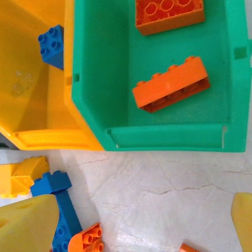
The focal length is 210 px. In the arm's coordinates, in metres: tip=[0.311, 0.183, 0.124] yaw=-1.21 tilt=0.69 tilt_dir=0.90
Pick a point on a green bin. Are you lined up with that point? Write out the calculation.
Green bin: at (237, 79)
Where the gripper would land if lowered straight down: (189, 176)
Gap right in the image ≈ 0.043 m
Gap up in the image ≈ 0.063 m
Image right, in the arm's axes = (cos(yaw), sin(yaw)) = (cos(-1.21), sin(-1.21)) = (0.353, -0.936)
Image up, in the arm's axes = (-sin(yaw), cos(yaw)) = (0.936, 0.353)
Move = gap right × image right + gap up × image up = 0.043 × (0.353, -0.936) + 0.063 × (0.936, 0.353) = (0.074, -0.018) m
New position = tip + move = (0.311, 0.183) + (0.074, -0.018) = (0.385, 0.165) m
Length of the move = √(0.074² + (-0.018)²) = 0.076 m
Lined up (within 0.02 m)? 0.076 ≥ 0.02, so no
